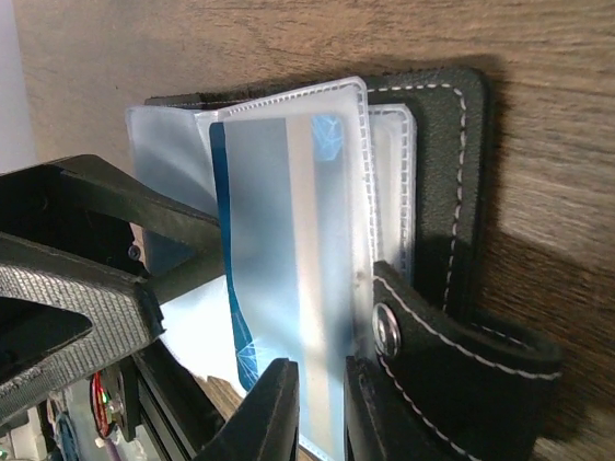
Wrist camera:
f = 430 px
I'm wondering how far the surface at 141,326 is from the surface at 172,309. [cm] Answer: The distance separating the surface at 172,309 and the surface at 141,326 is roughly 7.8cm.
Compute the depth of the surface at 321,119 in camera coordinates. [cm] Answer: The distance from the camera to the surface at 321,119 is 8.5cm.
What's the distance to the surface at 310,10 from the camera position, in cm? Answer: The distance between the lens and the surface at 310,10 is 9.7cm.
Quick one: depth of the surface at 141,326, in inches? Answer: The distance between the lens and the surface at 141,326 is 4.0in.
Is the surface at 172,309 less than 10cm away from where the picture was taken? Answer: No
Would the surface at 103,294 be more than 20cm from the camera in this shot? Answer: No
